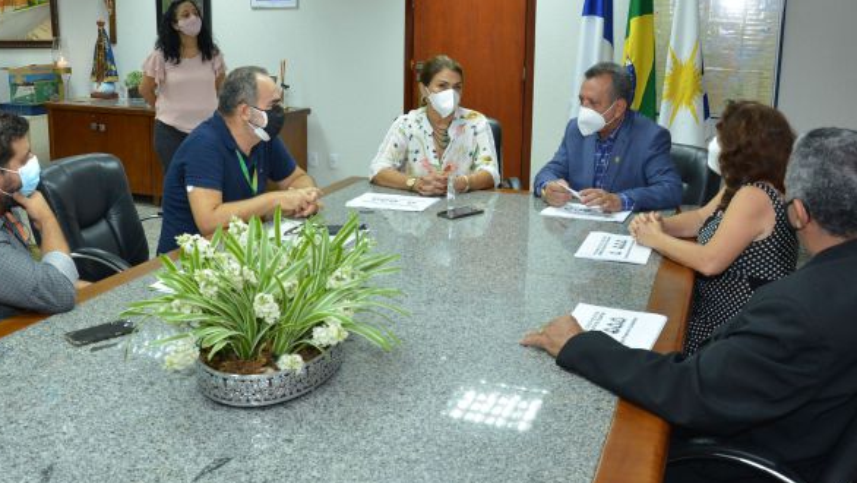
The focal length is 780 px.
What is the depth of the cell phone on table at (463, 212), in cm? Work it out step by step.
Endpoints: (436, 215), (483, 209)
True span: about 16.2 cm
Apparent span = sqrt((483 - 436)^2 + (215 - 209)^2) = 47 px
Distance = focal length * true span / apparent span = 780 * 16.2 / 47 = 268.9 cm
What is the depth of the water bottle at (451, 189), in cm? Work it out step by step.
Endpoints: (451, 173), (451, 210)
True span: about 13.9 cm
Apparent span = 210 - 173 = 37 px
Distance = focal length * true span / apparent span = 780 * 13.9 / 37 = 293.0 cm
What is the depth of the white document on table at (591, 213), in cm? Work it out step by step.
Endpoints: (543, 208), (629, 216)
True span: about 30.7 cm
Apparent span = sqrt((629 - 543)^2 + (216 - 208)^2) = 86 px
Distance = focal length * true span / apparent span = 780 * 30.7 / 86 = 278.4 cm
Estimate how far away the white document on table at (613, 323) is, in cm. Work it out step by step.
Endpoints: (570, 314), (664, 328)
True span: about 20.4 cm
Apparent span = sqrt((664 - 570)^2 + (328 - 314)^2) = 95 px
Distance = focal length * true span / apparent span = 780 * 20.4 / 95 = 167.5 cm
